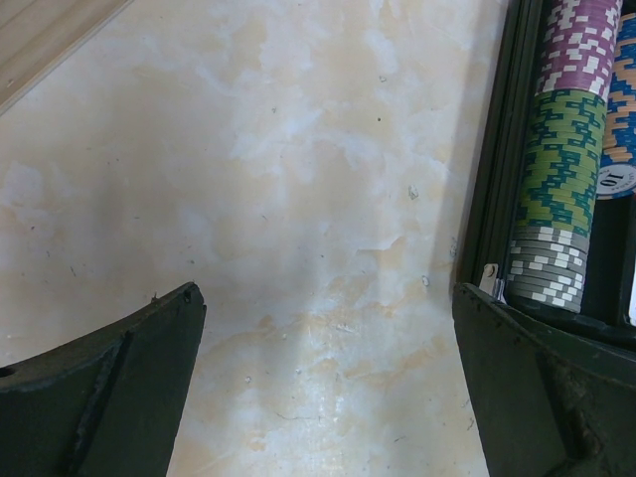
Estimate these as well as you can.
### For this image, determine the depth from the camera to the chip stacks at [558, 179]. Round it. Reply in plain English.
The distance between the camera and the chip stacks at [558, 179] comes out to 21 cm.

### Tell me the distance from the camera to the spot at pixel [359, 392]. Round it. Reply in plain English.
Relative to the camera, the spot at pixel [359, 392] sits at a depth of 21 cm.

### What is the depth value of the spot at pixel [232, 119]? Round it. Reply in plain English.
Relative to the camera, the spot at pixel [232, 119] sits at a depth of 20 cm.

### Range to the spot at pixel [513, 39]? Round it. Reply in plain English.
The distance between the camera and the spot at pixel [513, 39] comes out to 24 cm.

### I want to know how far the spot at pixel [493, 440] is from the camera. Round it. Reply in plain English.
Looking through the camera, the spot at pixel [493, 440] is about 11 cm away.

